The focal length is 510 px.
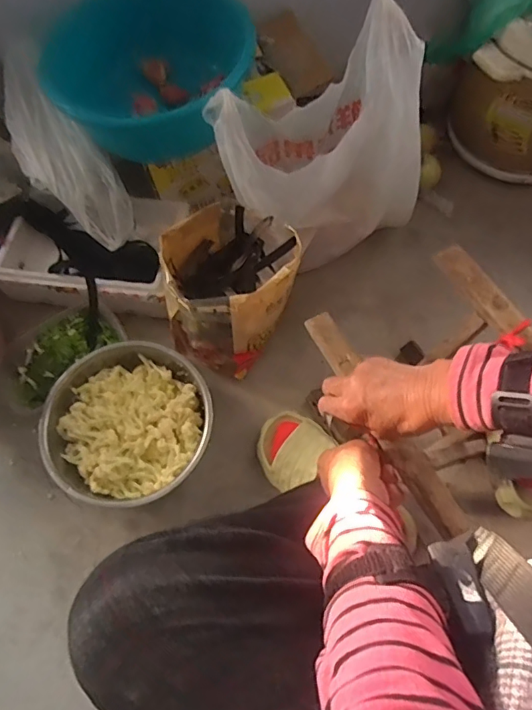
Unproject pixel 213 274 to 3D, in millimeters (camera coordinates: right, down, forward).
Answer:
(-76, -117, 738)

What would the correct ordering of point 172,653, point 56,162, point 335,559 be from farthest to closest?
point 56,162
point 335,559
point 172,653

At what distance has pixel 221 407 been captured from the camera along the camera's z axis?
0.82 m

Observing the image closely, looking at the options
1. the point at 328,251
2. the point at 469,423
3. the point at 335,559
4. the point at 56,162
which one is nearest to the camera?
the point at 335,559

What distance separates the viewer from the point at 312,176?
0.67 m

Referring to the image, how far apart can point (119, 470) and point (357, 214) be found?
0.55 meters

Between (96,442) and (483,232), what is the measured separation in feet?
2.49

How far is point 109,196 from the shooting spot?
78.8cm

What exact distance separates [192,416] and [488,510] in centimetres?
45.4

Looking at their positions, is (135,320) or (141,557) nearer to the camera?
(141,557)

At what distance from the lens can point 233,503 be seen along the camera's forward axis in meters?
0.77

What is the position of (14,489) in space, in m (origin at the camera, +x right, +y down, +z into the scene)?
(-0.379, 0.203, 0.764)

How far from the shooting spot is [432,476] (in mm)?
506

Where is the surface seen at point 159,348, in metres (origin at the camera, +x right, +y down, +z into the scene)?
(-0.163, -0.010, 0.776)

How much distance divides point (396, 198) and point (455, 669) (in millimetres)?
682

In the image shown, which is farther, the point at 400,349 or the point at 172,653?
the point at 400,349

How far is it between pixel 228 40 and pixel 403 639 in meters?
0.87

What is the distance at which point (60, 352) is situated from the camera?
2.683ft

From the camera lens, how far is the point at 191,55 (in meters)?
0.85

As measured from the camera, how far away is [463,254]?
0.60m

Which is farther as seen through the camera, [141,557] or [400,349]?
[400,349]

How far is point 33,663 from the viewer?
691 mm

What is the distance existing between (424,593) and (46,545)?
0.60 meters
